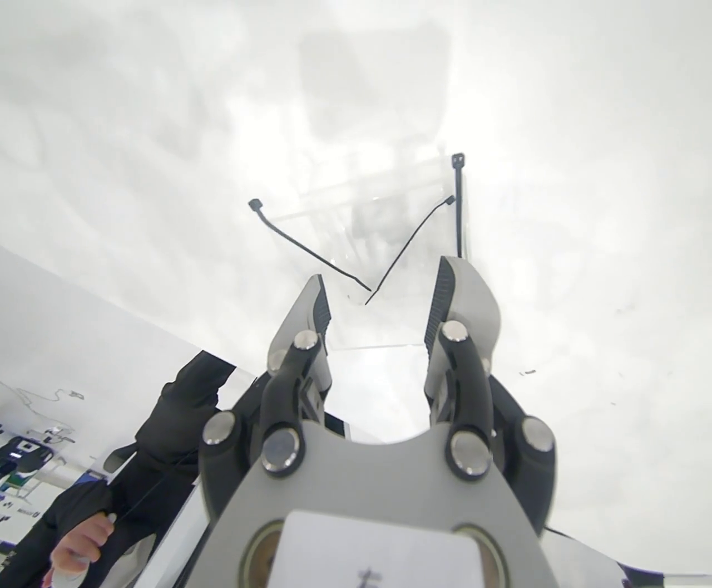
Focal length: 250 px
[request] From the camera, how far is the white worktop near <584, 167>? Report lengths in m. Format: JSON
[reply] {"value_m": 0.120}
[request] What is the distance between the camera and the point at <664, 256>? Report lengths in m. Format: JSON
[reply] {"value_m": 0.135}
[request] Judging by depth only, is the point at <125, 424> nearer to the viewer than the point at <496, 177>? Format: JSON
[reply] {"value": false}
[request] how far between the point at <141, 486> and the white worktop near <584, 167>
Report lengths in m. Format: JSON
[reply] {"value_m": 1.224}
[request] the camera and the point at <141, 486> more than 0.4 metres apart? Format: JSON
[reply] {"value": true}
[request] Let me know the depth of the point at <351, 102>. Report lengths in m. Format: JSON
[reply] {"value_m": 0.121}
